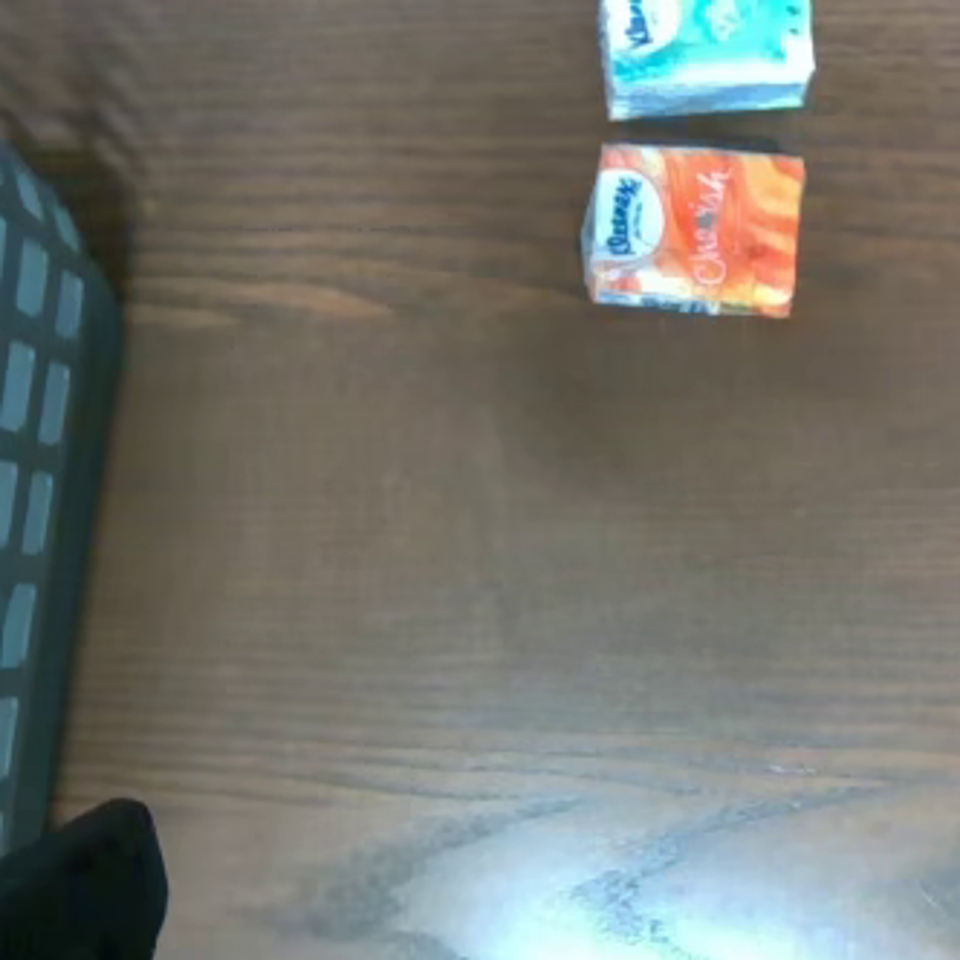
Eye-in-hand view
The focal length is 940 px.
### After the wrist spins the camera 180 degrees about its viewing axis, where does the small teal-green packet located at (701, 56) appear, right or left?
left

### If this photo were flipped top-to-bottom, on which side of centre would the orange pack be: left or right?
right

